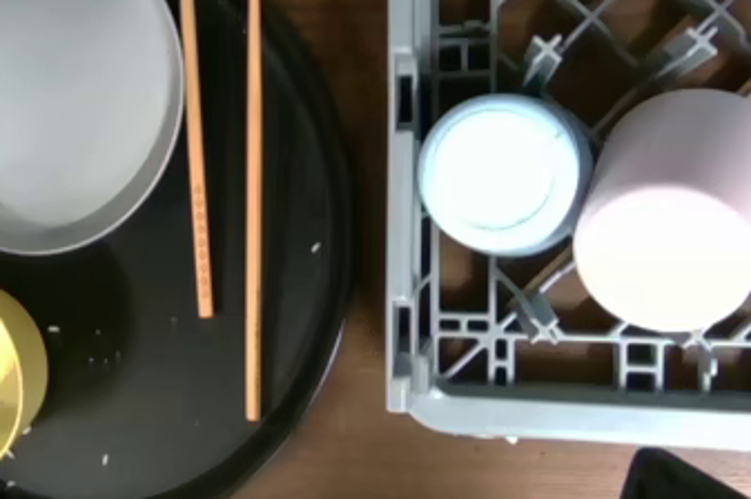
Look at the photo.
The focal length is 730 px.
estimated depth of the blue cup (cm) = 26
true width of the blue cup (cm) = 6
